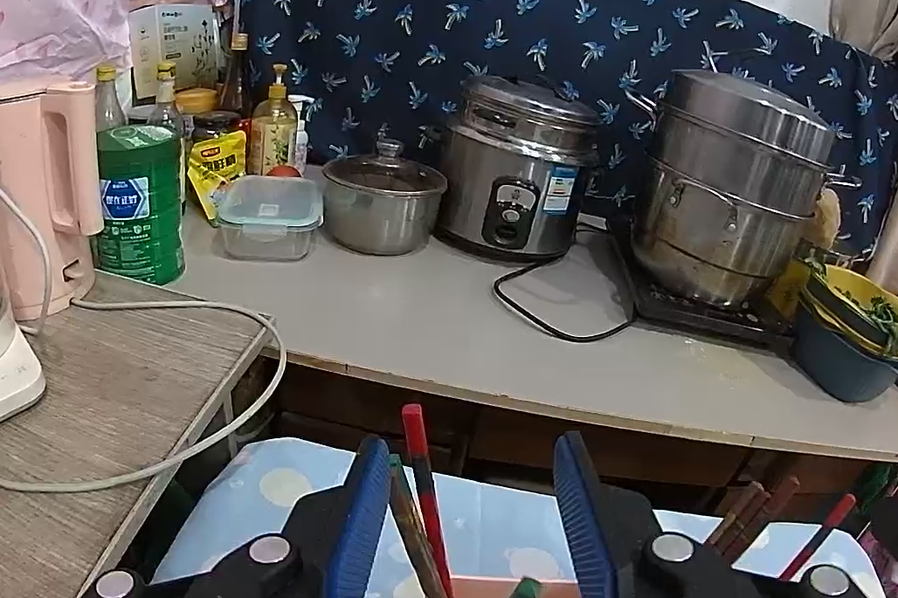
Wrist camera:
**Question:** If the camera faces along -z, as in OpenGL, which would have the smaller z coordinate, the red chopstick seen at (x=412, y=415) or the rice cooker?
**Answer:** the rice cooker

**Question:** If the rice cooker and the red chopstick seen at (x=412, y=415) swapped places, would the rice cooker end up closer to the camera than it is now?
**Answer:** yes

